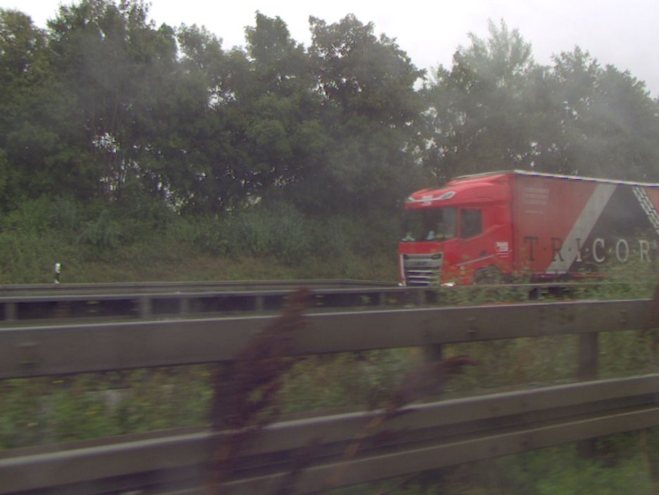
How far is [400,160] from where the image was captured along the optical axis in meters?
38.8

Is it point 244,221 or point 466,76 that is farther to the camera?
point 466,76

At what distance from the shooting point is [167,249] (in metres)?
28.6

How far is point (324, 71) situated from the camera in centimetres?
3786

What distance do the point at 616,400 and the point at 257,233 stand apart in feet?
89.0

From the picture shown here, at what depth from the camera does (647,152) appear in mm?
51625

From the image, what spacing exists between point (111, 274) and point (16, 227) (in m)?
3.73

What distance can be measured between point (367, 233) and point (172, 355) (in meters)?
32.3

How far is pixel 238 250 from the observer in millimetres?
30865

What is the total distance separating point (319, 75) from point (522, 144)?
53.8 ft

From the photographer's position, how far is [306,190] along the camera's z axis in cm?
3594

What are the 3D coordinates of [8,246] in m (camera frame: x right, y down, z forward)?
(-11.02, -0.01, 24.60)

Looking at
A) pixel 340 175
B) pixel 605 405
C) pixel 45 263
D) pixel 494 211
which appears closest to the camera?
pixel 605 405

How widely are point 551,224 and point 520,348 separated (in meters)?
19.4

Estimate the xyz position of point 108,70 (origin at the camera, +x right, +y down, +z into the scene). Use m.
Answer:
(-9.38, -7.20, 30.62)

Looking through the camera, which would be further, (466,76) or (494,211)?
(466,76)

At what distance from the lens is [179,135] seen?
30.9 metres

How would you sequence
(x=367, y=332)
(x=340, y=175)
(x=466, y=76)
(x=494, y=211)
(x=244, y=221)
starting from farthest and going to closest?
(x=466, y=76)
(x=340, y=175)
(x=244, y=221)
(x=494, y=211)
(x=367, y=332)

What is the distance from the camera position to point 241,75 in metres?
34.0

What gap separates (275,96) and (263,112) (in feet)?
4.25

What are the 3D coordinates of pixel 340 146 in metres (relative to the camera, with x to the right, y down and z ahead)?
(0.49, -4.58, 35.09)

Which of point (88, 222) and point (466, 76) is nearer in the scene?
point (88, 222)

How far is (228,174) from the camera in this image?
3421 centimetres
